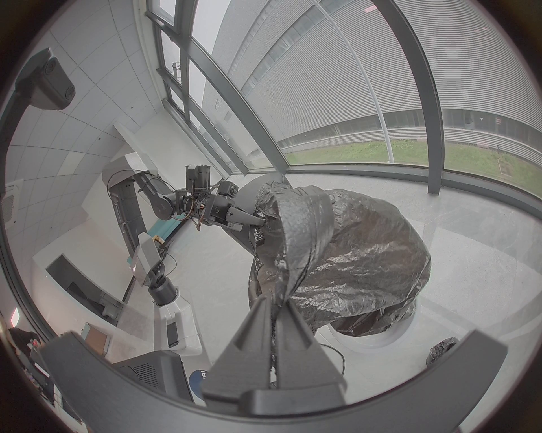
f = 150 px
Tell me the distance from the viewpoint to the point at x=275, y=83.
0.84m
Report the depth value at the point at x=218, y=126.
2.15m
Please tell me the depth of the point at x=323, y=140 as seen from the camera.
1.02m
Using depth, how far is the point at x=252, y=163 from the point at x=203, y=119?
1.23m
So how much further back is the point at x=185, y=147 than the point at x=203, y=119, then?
0.93m
